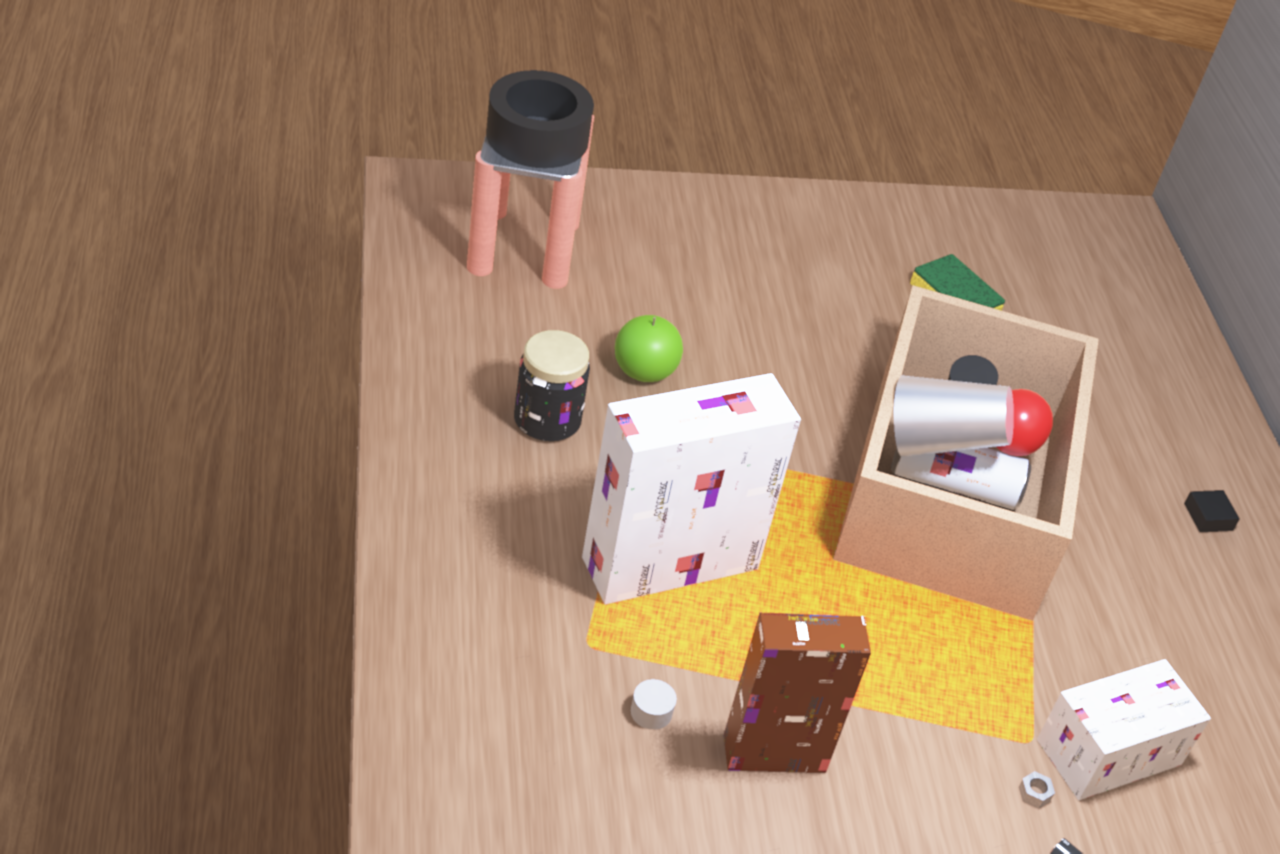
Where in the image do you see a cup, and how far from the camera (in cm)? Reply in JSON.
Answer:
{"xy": [950, 415], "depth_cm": 163.0}

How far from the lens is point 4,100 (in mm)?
3057

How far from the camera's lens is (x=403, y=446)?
5.527 ft

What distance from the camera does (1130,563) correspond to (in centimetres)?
170.7

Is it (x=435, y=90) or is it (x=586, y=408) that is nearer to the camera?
(x=586, y=408)

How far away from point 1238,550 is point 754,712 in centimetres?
63.0

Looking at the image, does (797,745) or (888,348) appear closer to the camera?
(797,745)

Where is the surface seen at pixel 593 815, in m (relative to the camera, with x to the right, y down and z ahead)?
(-0.039, 0.325, 1.414)

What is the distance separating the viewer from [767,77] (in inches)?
136.06

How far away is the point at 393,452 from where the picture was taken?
1.677 m

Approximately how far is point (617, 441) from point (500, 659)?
0.748ft

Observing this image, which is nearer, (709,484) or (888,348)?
(709,484)

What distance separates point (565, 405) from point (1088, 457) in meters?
0.572

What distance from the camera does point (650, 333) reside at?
175.7cm

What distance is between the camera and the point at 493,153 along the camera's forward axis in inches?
70.63

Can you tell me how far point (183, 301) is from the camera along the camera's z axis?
2746 millimetres

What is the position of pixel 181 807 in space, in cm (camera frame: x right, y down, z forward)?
(-56.9, 47.2, 209.7)

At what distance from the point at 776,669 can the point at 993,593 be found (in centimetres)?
34.9
